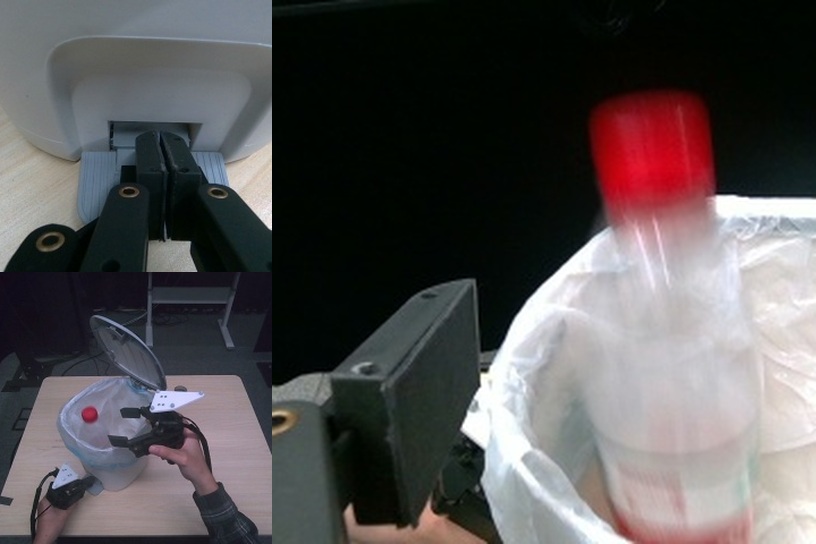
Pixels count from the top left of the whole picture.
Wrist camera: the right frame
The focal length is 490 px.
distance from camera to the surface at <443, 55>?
Roughly 912 mm from the viewpoint.
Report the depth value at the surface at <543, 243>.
Approximately 1090 mm.
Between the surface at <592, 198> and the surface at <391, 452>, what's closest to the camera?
Pretty sure it's the surface at <391, 452>.
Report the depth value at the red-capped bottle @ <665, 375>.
Approximately 209 mm.
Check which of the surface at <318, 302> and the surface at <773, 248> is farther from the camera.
The surface at <318, 302> is farther.
